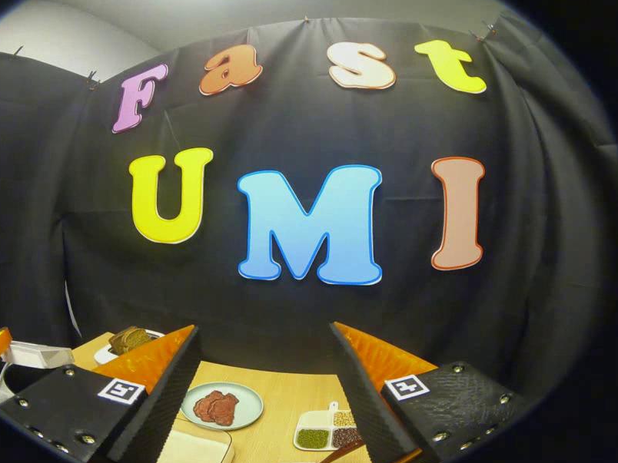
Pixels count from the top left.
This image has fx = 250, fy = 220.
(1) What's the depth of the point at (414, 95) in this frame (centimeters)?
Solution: 52.2 centimeters.
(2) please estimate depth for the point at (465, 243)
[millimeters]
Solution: 502 millimeters.
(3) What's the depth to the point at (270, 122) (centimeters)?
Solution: 56.5 centimeters.
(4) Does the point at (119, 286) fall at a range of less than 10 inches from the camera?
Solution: No.
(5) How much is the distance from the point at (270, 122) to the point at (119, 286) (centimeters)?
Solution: 73.2 centimeters.
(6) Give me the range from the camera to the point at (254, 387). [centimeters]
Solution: 51.7 centimeters.
